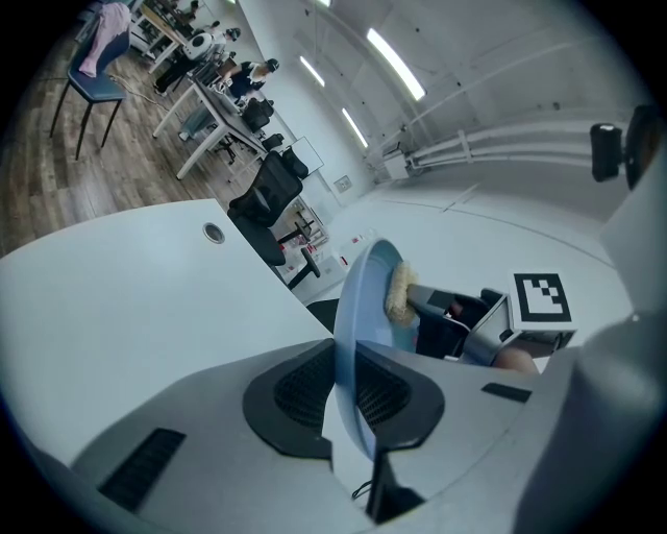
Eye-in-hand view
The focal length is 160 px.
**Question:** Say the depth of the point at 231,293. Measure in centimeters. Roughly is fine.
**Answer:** 30 centimeters

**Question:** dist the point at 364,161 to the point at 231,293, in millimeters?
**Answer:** 5888 millimeters

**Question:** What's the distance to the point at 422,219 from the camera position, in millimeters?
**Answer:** 1624 millimeters

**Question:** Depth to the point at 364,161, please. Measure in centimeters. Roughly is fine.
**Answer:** 480 centimeters

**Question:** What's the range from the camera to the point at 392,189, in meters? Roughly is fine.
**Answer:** 3.68 meters

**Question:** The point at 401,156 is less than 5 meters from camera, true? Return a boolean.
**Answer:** true

